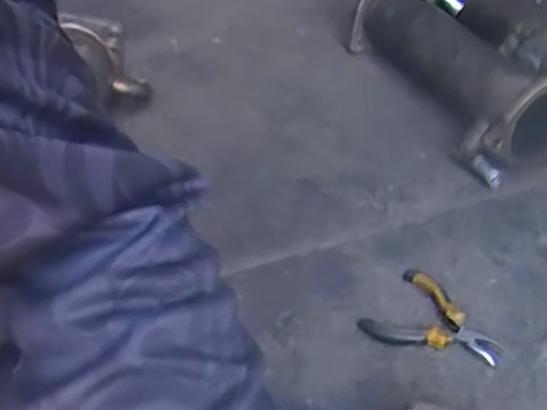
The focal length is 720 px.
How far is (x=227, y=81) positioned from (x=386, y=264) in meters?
0.343

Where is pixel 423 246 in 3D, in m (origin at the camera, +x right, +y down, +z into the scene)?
(0.144, 0.040, 0.680)

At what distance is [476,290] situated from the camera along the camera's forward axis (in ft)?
2.083

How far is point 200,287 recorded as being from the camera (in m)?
0.268

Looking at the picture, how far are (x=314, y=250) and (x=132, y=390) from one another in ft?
1.465

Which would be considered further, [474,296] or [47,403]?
[474,296]

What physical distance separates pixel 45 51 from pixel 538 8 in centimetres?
72.2

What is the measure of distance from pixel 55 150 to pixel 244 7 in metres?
0.825

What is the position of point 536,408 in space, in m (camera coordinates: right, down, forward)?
(0.204, 0.158, 0.542)

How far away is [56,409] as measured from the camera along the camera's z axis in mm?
254

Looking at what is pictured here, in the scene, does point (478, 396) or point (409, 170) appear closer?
point (478, 396)

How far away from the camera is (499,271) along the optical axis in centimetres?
65.7

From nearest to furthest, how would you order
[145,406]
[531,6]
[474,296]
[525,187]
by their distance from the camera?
1. [145,406]
2. [474,296]
3. [525,187]
4. [531,6]

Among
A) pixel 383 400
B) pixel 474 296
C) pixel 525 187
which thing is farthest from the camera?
pixel 525 187

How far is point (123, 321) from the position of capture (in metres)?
0.246

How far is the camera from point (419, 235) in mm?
694

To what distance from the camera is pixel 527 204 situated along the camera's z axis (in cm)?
71.7

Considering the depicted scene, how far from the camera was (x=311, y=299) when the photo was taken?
63.5cm

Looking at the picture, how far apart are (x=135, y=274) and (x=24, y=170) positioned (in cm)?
5.1

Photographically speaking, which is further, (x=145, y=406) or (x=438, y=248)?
(x=438, y=248)

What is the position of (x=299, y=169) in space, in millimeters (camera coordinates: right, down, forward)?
(28, -38, 768)

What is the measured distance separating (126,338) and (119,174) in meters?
0.055

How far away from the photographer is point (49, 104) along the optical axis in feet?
0.805
